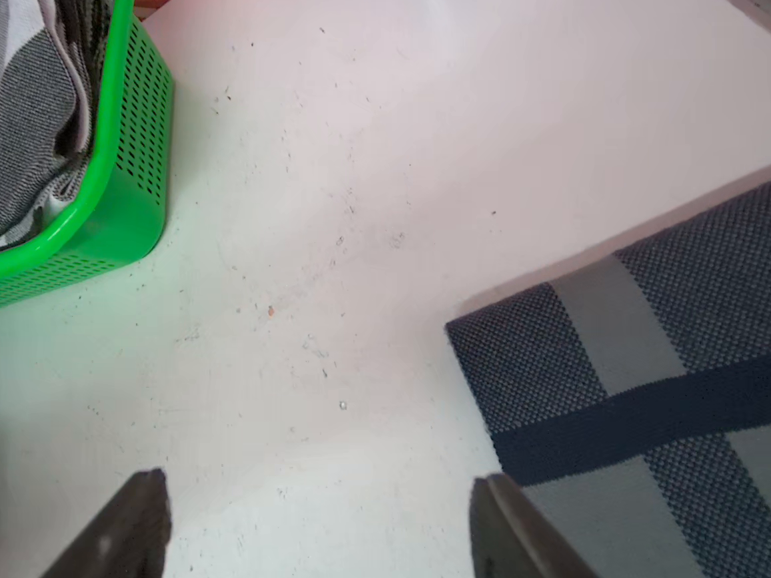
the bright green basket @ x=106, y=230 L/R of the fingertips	left
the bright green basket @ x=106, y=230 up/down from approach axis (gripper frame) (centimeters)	down: 4.2
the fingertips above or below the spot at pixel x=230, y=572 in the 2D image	above
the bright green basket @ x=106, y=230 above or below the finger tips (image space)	above
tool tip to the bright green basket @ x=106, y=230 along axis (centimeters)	21.9
